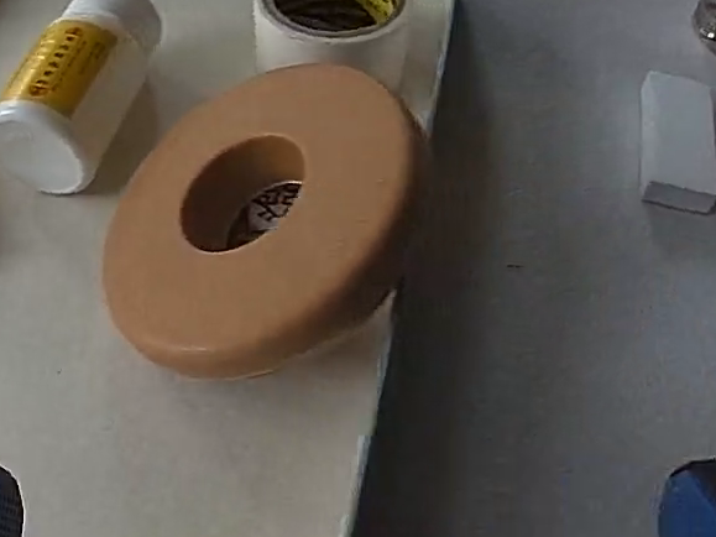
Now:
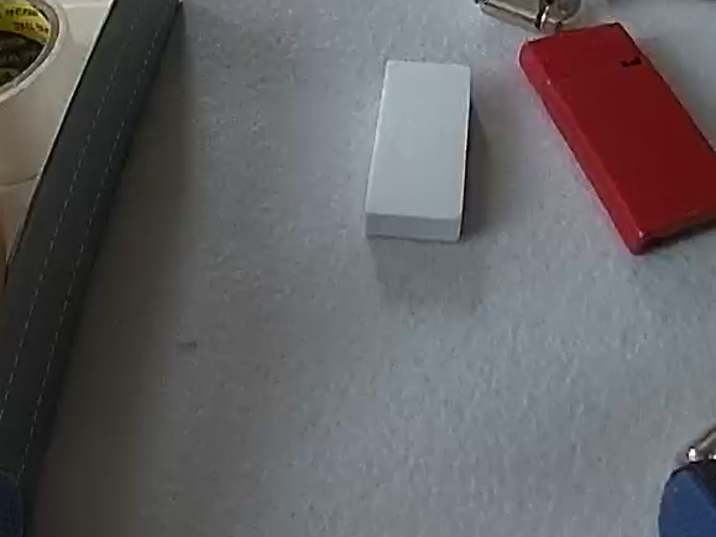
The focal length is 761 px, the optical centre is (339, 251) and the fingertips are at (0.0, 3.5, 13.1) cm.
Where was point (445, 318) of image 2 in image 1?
[702, 269]
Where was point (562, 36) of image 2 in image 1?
out of view
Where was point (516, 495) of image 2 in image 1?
out of view
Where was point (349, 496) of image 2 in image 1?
[645, 392]
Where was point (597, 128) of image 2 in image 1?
out of view
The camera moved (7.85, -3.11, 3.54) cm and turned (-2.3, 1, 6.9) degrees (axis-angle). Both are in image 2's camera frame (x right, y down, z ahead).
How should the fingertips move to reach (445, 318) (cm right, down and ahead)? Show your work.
In image 1: (702, 269)
Lens distortion: too large to triangulate
Depth by eye ~ 17.1 cm
Right of the camera = (x - centre x) * depth / focal length = (445 - 339) * 17.1 / 761 = 2.4 cm
Down from the camera = (y - centre y) * depth / focal length = (318 - 251) * 17.1 / 761 = 1.5 cm
Offset = (right, down, depth) - fingertips = (2.4, 1.5, 17.1) - (0.0, 3.5, 13.1) = (2.4, -2.0, 4.0) cm
Would closing now pinch that exact spot? no
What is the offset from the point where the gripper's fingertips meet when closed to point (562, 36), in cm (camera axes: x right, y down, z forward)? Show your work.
In image 1: out of view, so can't triangulate
Depth by eye ~ 20.1 cm
Right of the camera ~ 6.2 cm
Down from the camera ~ -6.0 cm
Offset = (right, down, depth) - fingertips = (6.2, -6.0, 20.1) - (0.0, 3.5, 13.1) = (6.2, -9.5, 7.0) cm
Would closing now pinch that exact spot? no
